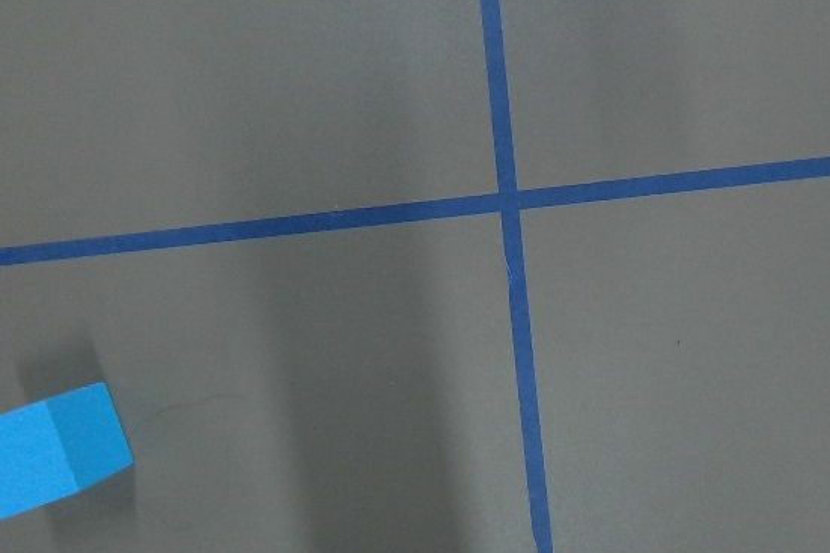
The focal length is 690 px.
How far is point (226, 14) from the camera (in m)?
0.377
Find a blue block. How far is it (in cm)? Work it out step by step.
Location: (62, 442)
Edges: (36, 402), (69, 494)
Apparent size = √((69 − 36)² + (494 − 402)²) = 98 px
Actual size ≈ 4.8 cm
Depth = focal length × actual size / apparent size = 690 × 4.8 / 98 = 33.8 cm
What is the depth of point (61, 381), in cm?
39.1
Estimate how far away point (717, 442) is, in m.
0.366
